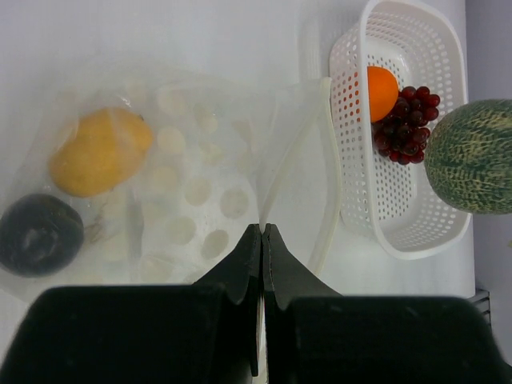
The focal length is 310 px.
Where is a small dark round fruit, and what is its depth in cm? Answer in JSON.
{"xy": [42, 230], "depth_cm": 27.8}
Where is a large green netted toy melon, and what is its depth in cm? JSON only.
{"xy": [468, 155], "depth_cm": 29.6}
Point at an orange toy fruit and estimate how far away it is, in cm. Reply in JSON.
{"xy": [382, 86], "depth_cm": 41.2}
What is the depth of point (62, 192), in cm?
29.1
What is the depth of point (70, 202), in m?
0.295
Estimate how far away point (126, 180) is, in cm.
32.1
